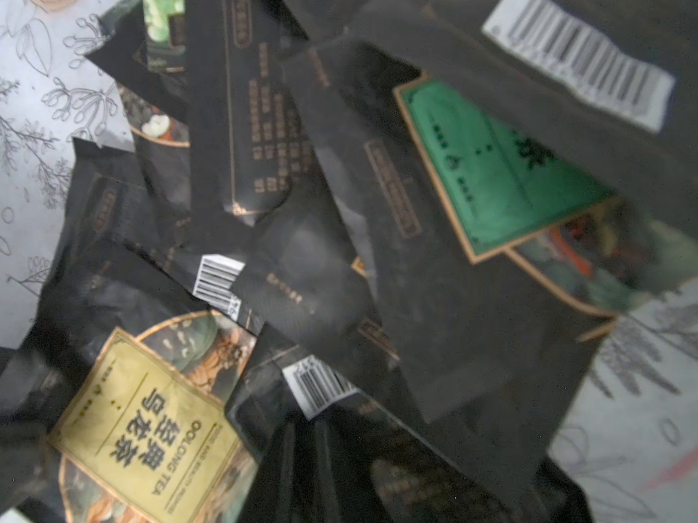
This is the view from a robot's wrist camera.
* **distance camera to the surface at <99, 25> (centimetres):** 12
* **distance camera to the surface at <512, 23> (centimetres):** 7
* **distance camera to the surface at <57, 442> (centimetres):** 9
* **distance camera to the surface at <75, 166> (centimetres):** 11
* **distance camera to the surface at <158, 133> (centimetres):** 10
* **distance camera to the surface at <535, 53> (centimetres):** 7
